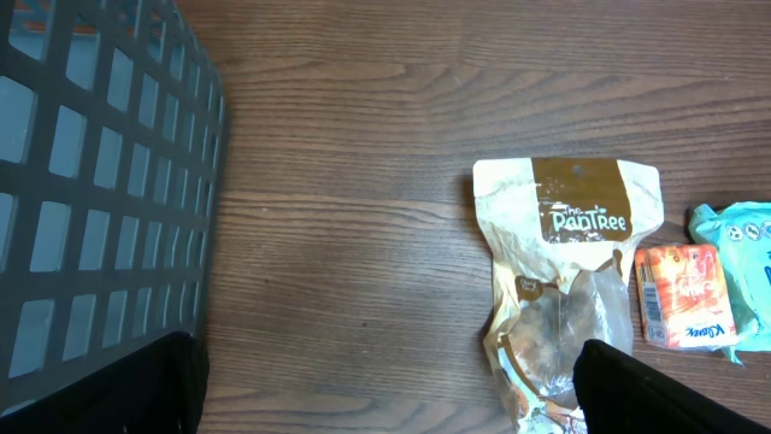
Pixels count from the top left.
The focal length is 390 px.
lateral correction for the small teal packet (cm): right: 26.7
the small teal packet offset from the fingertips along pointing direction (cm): 19.3
